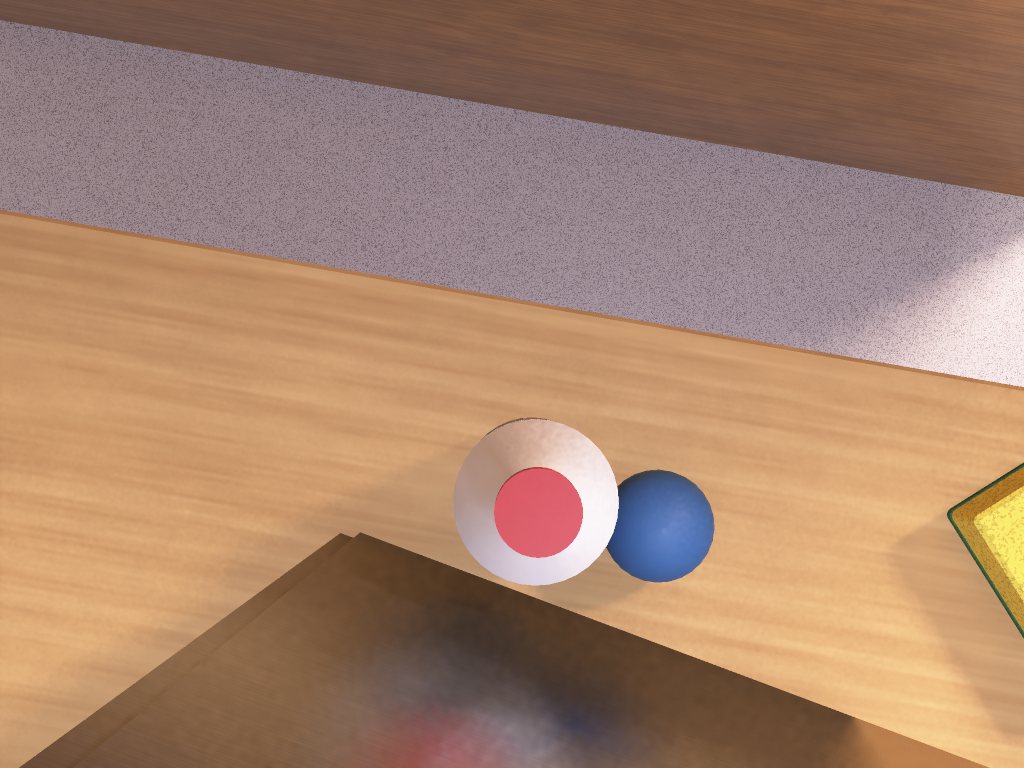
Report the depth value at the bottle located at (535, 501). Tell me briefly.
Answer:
Close to 43.3cm.
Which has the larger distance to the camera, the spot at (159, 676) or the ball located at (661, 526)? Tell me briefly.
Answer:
The farther one is the ball located at (661, 526).
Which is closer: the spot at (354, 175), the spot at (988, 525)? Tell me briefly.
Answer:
I'd say the spot at (988, 525).
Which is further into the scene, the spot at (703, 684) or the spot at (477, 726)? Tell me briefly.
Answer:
The spot at (703, 684), it's more distant.
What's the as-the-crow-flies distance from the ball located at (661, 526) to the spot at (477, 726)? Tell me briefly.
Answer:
I get 23.4cm.
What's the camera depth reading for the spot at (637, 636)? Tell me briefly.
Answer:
Roughly 59.3cm from the viewpoint.
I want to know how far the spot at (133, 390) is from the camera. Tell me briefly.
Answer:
Somewhere near 59.7cm.
